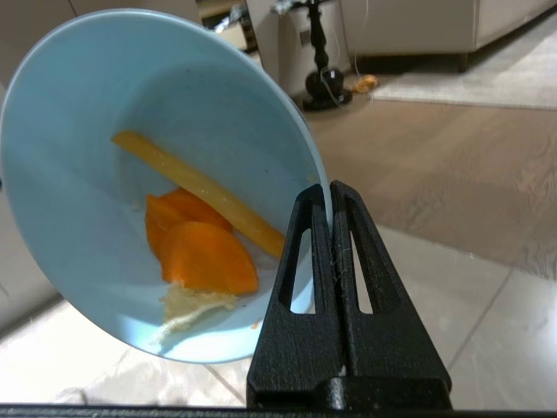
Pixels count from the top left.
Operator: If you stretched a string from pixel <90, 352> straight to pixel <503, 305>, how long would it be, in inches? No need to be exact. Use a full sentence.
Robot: A straight line from pixel <90, 352> to pixel <503, 305> would be 38 in long.
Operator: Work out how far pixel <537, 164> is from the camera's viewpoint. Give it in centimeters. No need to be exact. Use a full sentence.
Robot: In camera coordinates, pixel <537, 164> has a depth of 128 cm.
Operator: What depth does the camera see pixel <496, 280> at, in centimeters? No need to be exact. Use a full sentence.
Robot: The z-distance from the camera to pixel <496, 280> is 85 cm.
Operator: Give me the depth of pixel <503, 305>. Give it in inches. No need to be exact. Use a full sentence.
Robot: From the viewpoint of this photo, pixel <503, 305> is 31 in away.
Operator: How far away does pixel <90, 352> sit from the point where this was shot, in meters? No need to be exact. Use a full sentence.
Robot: Seen from the camera, pixel <90, 352> lies at a depth of 0.94 m.
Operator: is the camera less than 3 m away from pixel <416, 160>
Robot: Yes
